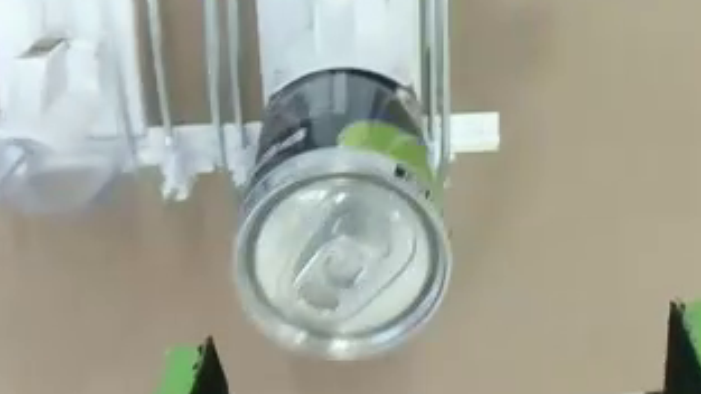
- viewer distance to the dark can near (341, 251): 0.199 metres
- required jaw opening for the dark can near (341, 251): 0.049 metres
